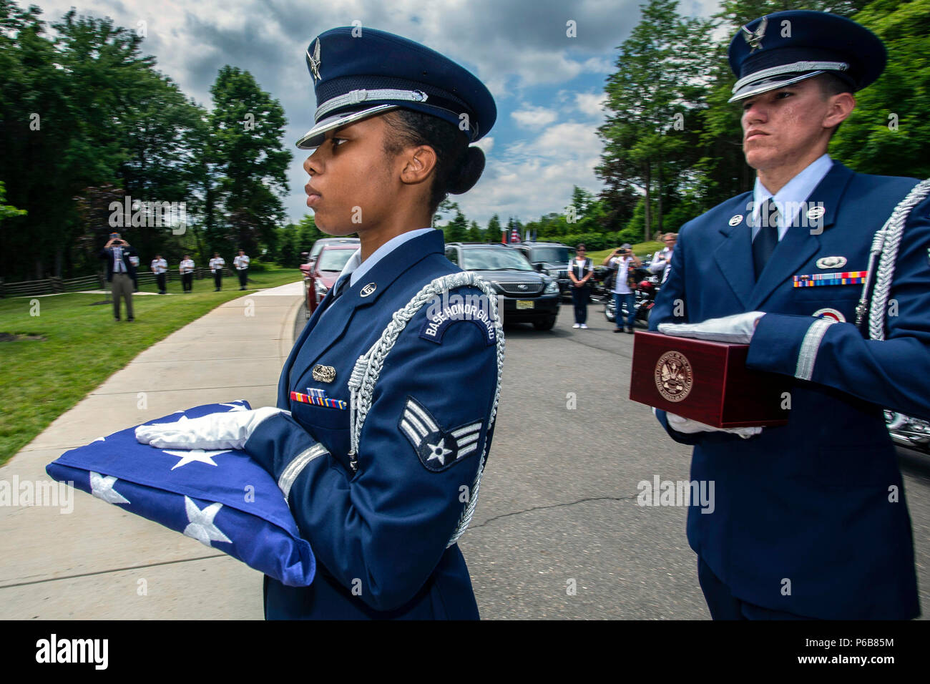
Camera distance of the spot at pixel (425,474)? In centimeters, please.
The camera is 81.3 centimeters from the spot at pixel (425,474).
Estimate how far the silver shoulder cord near (382,350) lies from the white glove near (207,430) in the physical scene. In centimeters, please.
Straight line: 24.6 centimeters.
What's the distance to the blue service cap near (390,82) from the camera position? In centimeters, please.
That's 101.1 centimeters.
How far from the camera would you say the silver shoulder cord near (382,350) is? In centimeters, please.
Close to 91.1 centimeters.
What depth would a depth sensor at the camera report for the white glove near (207,430)? In centimeters, please.
It's 91.8 centimeters away.
Quick one: depth of the spot at pixel (816,368)? In centimeters, please.
The spot at pixel (816,368) sits about 97.6 centimeters away.
what depth is the spot at pixel (407,214) at
In centimeters, please.
It's roughly 104.1 centimeters from the lens.
So how far away from us is the spot at pixel (853,311) in this picture? In centimeters, please.
Estimated at 106.9 centimeters.
